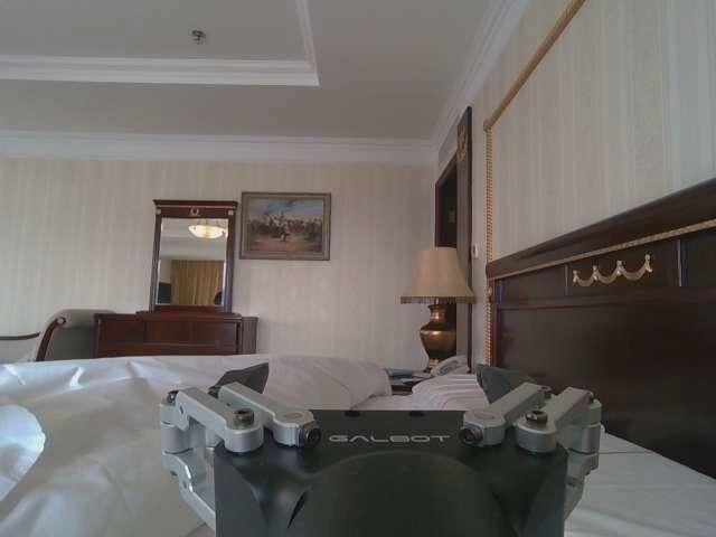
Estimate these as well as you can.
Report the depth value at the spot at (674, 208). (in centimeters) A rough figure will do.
The depth is 89 centimeters.
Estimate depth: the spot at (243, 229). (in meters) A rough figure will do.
It's 3.89 meters away.
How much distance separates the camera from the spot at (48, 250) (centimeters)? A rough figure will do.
The camera is 388 centimeters from the spot at (48, 250).
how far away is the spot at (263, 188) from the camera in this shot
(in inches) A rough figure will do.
The spot at (263, 188) sits about 155 inches away.
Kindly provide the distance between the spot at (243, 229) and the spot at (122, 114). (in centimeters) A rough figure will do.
About 132 centimeters, straight-line.
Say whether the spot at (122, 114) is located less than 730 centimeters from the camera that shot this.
yes
